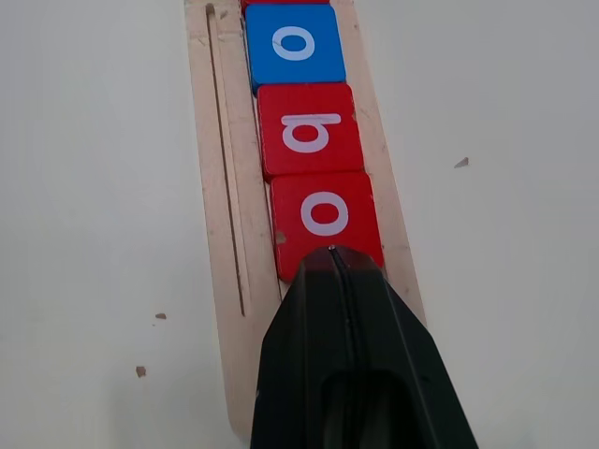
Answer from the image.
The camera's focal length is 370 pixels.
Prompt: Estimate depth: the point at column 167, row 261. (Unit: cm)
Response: 11.7 centimeters

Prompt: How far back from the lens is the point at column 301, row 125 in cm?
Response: 11.4 centimeters

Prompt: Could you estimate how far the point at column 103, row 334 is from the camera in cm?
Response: 11.2 centimeters

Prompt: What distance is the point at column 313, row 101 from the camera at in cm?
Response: 11.6 centimeters

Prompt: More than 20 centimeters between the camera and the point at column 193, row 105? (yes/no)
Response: no

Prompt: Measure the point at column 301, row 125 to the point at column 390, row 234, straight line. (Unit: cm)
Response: 4.4 centimeters

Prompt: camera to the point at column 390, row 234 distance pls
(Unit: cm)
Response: 11.8 centimeters

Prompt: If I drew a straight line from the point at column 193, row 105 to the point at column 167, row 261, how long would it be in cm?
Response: 5.4 centimeters

